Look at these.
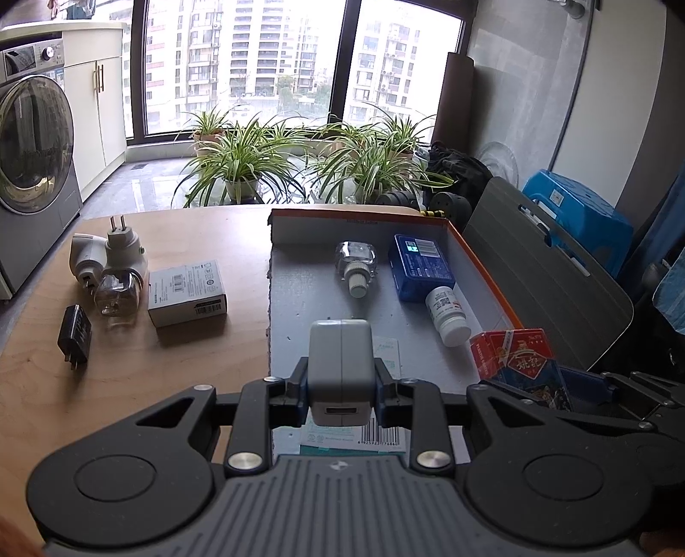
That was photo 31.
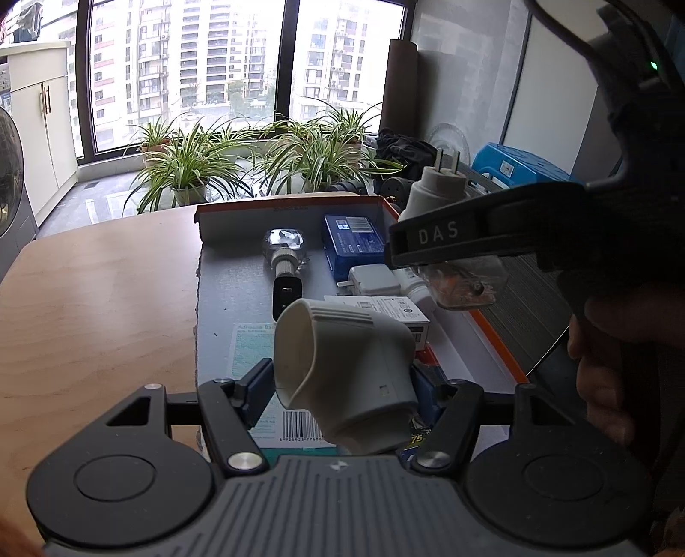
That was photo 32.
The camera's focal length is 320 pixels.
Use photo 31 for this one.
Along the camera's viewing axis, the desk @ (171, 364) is 0.24 m out.
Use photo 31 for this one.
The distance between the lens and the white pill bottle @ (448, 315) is 0.29 m.
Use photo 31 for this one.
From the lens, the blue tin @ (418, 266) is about 0.33 m away.
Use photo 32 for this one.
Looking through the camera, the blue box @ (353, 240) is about 0.33 m away.
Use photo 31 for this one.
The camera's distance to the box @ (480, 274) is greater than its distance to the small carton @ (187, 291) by 0.06 m.
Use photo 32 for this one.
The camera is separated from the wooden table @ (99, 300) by 0.26 m.
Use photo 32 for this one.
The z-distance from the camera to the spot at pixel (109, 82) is 1.12 m.
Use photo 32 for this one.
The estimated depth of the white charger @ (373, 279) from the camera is 0.29 m.
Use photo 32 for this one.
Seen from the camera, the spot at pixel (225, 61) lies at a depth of 1.31 m.
